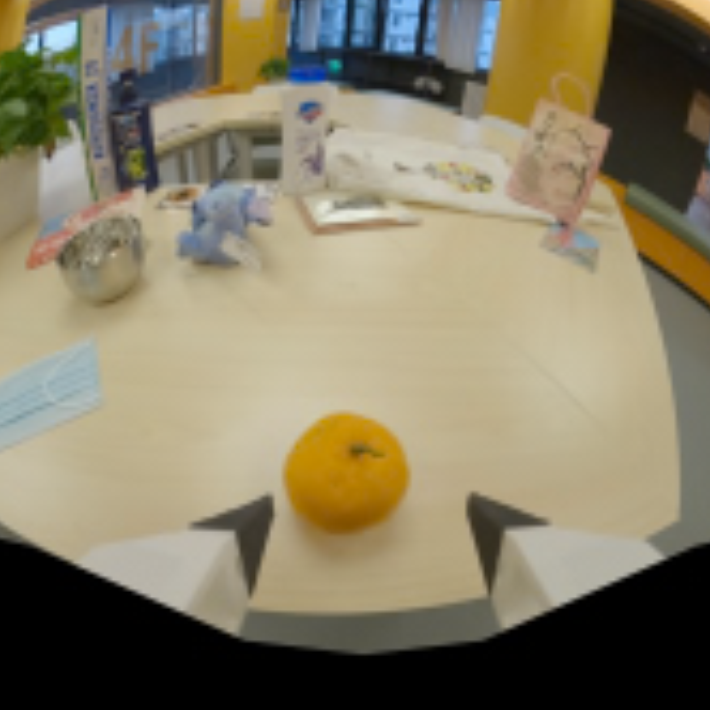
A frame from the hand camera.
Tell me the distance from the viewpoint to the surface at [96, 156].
45.8cm

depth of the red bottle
I'd need a view that shows the red bottle, and this one doesn't.

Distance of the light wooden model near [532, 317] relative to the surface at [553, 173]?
I'd need a view that shows the light wooden model, and this one doesn't.

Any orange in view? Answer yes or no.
yes

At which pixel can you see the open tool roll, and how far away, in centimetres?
I don't see the open tool roll anywhere in the frame.

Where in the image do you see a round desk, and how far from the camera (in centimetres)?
[421, 374], 32.4cm

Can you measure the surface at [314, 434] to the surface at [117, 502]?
16.3cm

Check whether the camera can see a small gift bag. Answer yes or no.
yes

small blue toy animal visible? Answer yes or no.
yes

